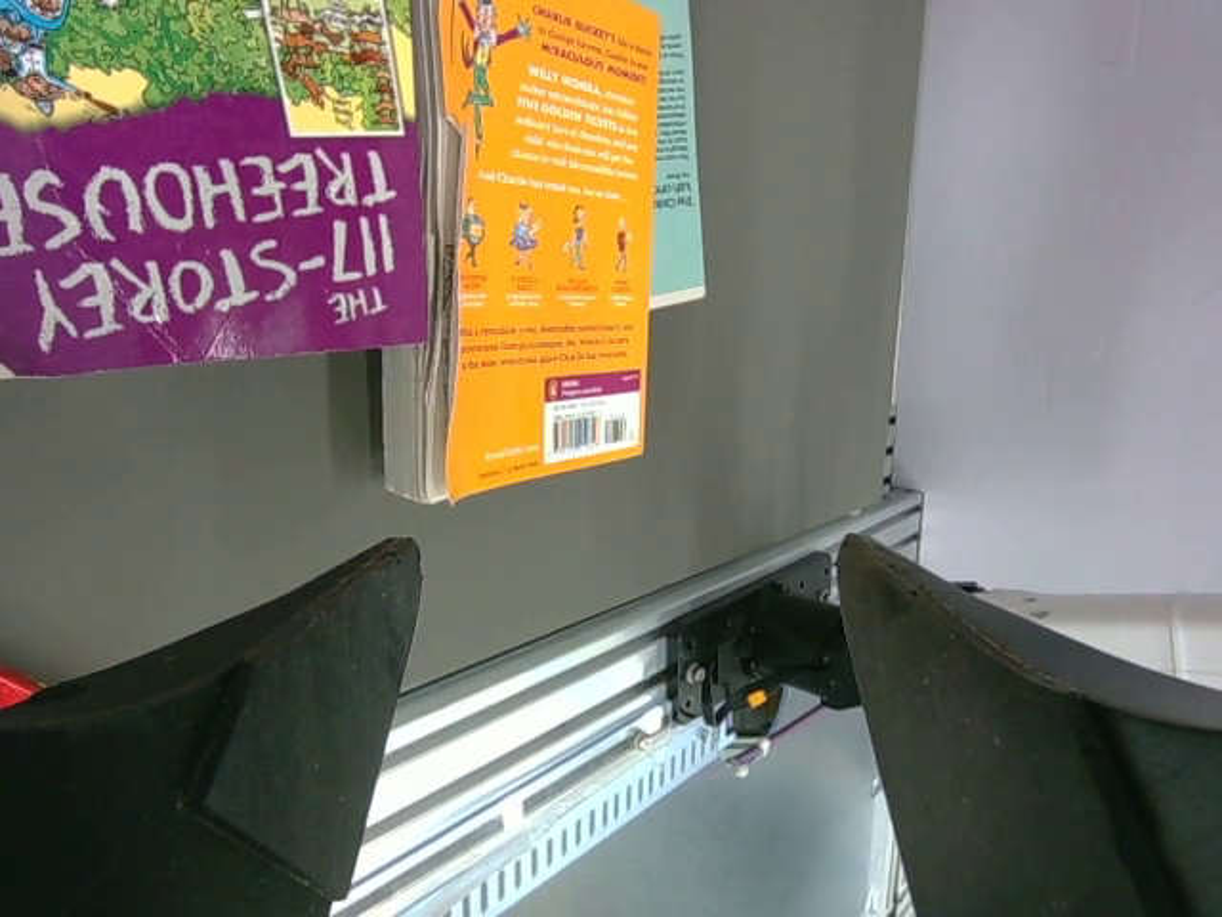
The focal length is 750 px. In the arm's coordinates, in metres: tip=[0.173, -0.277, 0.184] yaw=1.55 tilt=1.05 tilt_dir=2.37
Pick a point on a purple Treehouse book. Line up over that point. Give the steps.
Purple Treehouse book: pixel (210, 161)
Spot straight below the gripper: (255, 460)
Offset right in the image: about -0.026 m
Offset up in the image: about 0.088 m
Image right, in the arm's axes = (cos(yaw), sin(yaw)) = (cos(1.55), sin(1.55)) = (0.021, 1.000)
Image up, in the arm's axes = (-sin(yaw), cos(yaw)) = (-1.000, 0.021)
Move = offset right * image right + offset up * image up = -0.026 * (0.021, 1.000) + 0.088 * (-1.000, 0.021) = (-0.089, -0.024) m
New position = tip + move = (0.173, -0.277) + (-0.089, -0.024) = (0.084, -0.301) m
Length of the move = sqrt((-0.089)^2 + (-0.024)^2) = 0.092 m
Lined up already (within 0.02 m)? 0.092 >= 0.02, so no
